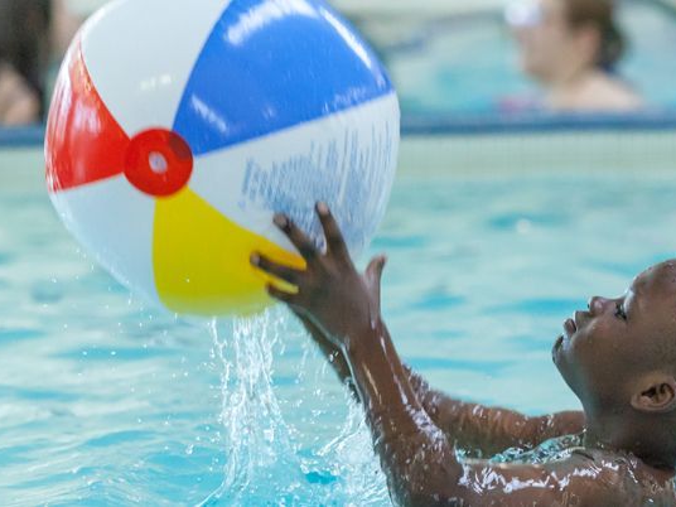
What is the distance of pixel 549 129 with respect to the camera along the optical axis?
696 centimetres

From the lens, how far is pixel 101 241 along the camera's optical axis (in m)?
2.56

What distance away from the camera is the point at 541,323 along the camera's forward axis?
4518 mm

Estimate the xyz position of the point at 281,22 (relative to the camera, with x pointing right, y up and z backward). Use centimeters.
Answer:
(-9, 36, -256)

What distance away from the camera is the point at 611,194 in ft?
21.2

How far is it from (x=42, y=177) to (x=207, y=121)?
4186mm

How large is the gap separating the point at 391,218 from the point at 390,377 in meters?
3.46

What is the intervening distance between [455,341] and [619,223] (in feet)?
5.63

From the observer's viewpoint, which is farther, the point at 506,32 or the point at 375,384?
the point at 506,32

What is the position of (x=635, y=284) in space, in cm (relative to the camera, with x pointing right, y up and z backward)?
(50, -5, -271)

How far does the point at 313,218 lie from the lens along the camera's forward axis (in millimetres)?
2463

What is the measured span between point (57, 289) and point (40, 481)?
174 centimetres

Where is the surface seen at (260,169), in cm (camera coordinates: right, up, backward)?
(-12, 13, -245)

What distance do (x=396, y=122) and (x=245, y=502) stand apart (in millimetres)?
823

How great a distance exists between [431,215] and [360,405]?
317 cm

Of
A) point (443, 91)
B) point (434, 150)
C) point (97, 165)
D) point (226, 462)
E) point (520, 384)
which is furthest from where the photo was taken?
point (443, 91)

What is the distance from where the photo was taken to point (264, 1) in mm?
2586

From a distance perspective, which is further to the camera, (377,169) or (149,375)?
(149,375)

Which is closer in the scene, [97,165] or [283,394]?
[97,165]

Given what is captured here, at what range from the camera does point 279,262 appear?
243 cm

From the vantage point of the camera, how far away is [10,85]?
262 inches

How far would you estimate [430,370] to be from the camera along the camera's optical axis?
4.08 metres

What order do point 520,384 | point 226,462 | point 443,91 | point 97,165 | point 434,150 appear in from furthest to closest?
point 443,91, point 434,150, point 520,384, point 226,462, point 97,165
